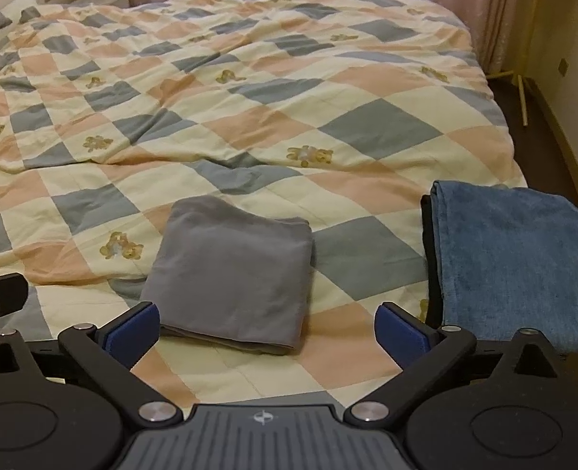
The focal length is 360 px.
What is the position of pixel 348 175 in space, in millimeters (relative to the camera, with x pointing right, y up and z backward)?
(105, 104, -623)

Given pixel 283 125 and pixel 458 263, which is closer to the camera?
pixel 458 263

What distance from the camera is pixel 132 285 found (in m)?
0.51

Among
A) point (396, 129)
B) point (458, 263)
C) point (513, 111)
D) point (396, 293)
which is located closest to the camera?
point (458, 263)

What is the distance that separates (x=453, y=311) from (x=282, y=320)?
0.680 ft

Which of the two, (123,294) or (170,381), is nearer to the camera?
(170,381)

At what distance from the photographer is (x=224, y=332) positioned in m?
0.44

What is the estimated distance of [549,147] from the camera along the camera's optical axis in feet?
5.00

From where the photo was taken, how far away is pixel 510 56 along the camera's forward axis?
5.362 feet

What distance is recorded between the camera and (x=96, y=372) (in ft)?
0.21

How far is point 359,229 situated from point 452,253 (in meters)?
0.17

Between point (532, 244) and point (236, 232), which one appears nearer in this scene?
point (532, 244)

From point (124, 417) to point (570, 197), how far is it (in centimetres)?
190.6

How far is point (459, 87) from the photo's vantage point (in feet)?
2.34

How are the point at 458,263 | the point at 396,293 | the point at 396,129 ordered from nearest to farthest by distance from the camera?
the point at 458,263 < the point at 396,293 < the point at 396,129

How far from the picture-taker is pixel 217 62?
86.6 cm

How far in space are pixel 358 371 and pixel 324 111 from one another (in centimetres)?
49.9

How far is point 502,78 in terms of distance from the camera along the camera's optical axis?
1756 mm

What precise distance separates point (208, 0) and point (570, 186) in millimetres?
1871

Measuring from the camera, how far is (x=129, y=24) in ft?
3.75

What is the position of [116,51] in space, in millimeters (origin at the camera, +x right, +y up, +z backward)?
(-586, 634, -1014)

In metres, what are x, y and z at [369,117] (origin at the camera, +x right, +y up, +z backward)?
(0.158, 0.227, -0.658)

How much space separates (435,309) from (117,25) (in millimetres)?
1474
